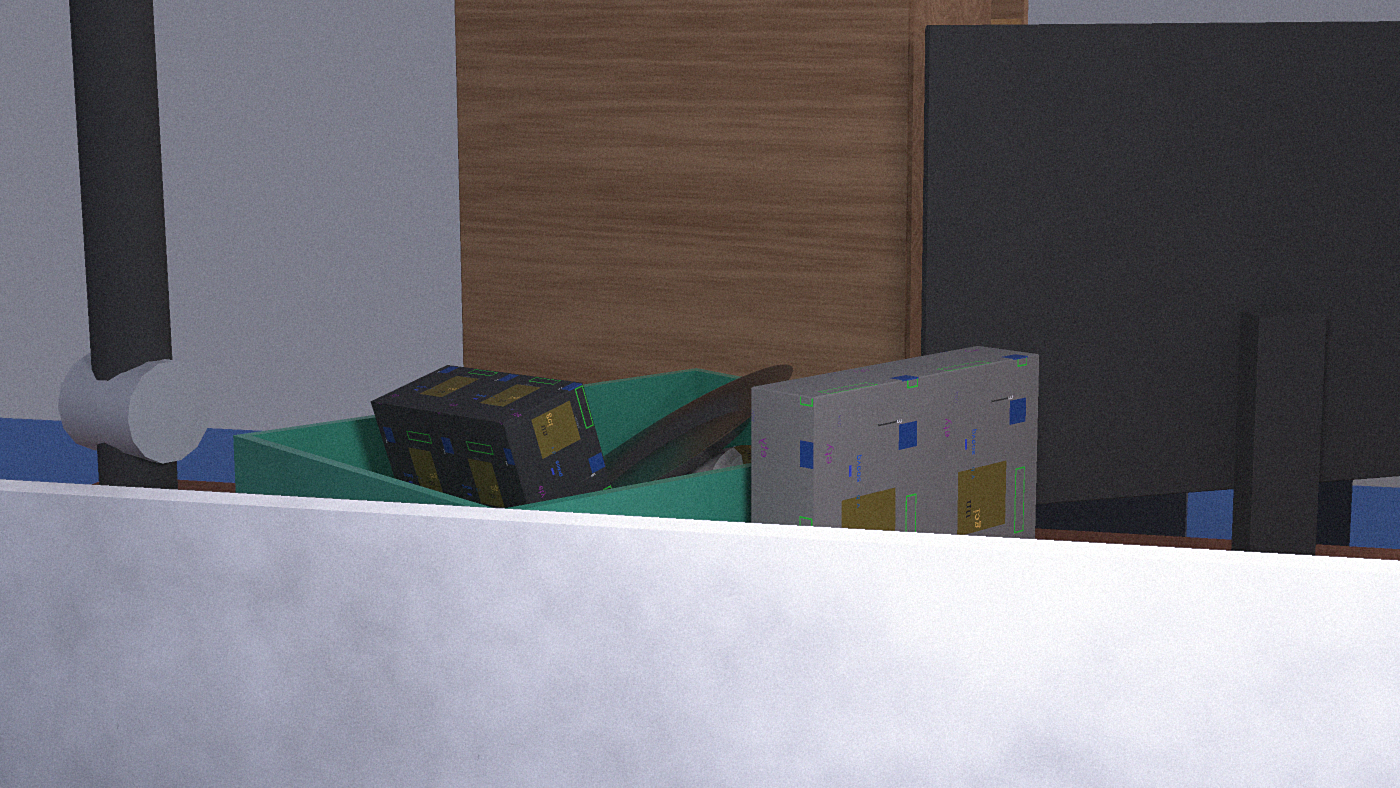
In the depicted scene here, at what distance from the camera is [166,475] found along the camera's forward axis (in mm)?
1689

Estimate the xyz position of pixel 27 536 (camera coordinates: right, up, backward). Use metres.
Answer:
(-0.295, -0.062, -0.960)

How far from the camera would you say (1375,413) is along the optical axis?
1632 millimetres

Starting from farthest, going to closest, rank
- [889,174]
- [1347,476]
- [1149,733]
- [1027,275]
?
[889,174]
[1347,476]
[1027,275]
[1149,733]

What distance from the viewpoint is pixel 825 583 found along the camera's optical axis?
86.8cm

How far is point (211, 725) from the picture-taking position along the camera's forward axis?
95.2 cm

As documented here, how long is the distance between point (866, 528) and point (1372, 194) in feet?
1.75

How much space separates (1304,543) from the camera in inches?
63.04

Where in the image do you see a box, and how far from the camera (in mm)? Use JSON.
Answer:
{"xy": [492, 436], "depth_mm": 1342}

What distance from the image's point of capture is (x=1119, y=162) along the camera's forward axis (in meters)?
1.53

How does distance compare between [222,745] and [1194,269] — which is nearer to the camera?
[222,745]

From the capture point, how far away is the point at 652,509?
1.29 meters

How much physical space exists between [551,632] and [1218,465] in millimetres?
825

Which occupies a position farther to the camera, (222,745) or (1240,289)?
(1240,289)

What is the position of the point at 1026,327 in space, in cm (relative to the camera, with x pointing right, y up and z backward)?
(22.9, 4.7, -153.5)

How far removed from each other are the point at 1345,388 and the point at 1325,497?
288.1cm

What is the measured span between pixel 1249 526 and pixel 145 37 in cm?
88.9

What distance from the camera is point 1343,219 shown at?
159.5 centimetres

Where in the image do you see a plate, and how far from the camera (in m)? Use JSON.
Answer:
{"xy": [689, 432], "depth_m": 1.546}
